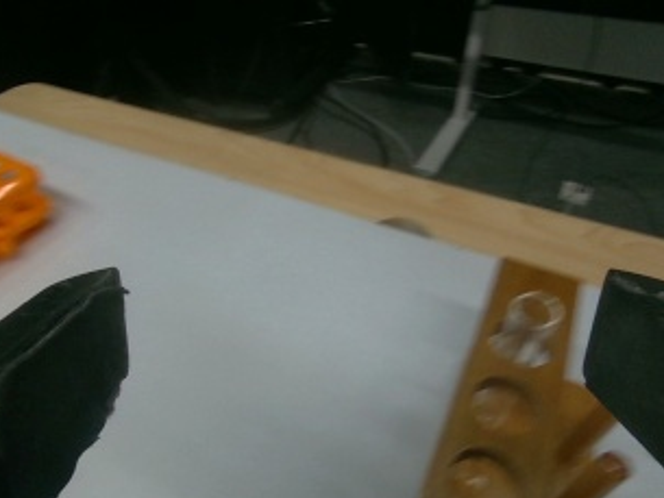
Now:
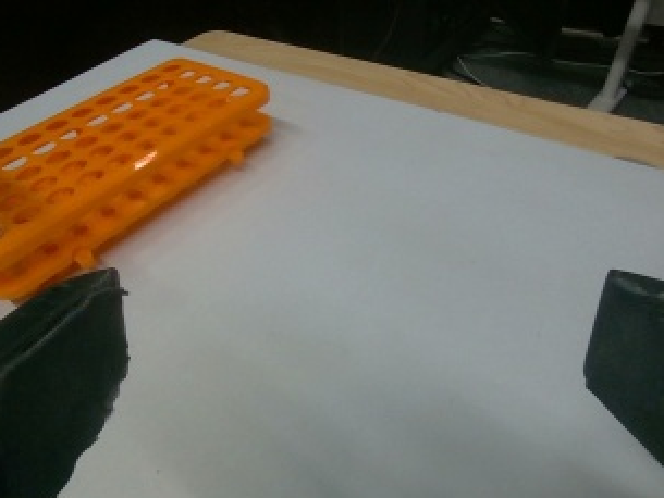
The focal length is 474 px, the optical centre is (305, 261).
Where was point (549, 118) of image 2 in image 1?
[340, 178]
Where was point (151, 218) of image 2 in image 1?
out of view
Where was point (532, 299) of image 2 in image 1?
[277, 389]
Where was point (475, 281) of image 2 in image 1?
[227, 375]
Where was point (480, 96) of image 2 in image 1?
[281, 156]
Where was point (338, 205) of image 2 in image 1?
hidden
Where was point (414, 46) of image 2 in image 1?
[281, 75]
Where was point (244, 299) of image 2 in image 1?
out of view
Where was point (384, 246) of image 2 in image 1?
[145, 342]
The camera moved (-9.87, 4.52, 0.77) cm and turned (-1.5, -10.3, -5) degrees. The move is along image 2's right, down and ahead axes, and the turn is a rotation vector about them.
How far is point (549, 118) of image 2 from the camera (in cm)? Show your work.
Match in image 1: (340, 178)
Lens distortion: small
Corrected for the turn = (340, 178) rotated by (1.5, 10.3, 5) degrees = (436, 170)
Disparity in x = 436 - 549 = -113 px
Pixels from centre = 436 - 305 = 131 px
Depth = (focal length · move right - pixels from centre · move ahead) / disparity = (474 · (-9.87) - 131 · 0.77) / (-113) = (-4678.38 - 100.87) / (-113) = -4779.25 / (-113) = 42.3 cm
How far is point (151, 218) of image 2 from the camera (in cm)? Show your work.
Match in image 1: out of view, so can't triangulate
Depth ≈ 34.5 cm
